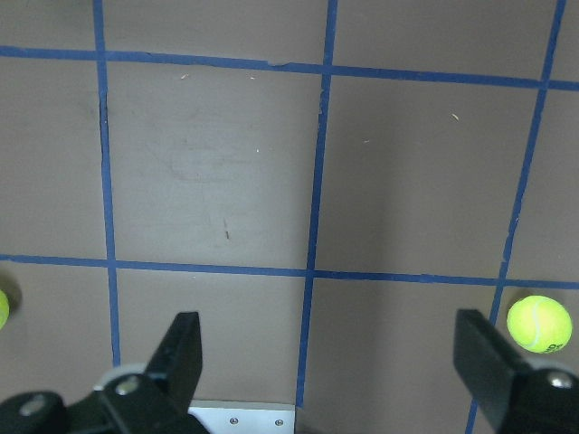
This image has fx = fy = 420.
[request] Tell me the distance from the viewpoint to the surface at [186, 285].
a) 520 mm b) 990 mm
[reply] a
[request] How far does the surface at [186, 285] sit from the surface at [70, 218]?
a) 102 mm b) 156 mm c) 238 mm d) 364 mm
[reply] b
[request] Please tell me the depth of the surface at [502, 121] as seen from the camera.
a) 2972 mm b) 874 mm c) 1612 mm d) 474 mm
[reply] d
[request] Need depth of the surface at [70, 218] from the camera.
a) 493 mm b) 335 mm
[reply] a
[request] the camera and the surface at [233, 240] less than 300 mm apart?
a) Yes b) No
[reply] b
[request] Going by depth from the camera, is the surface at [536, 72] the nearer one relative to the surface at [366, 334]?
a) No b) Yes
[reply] b
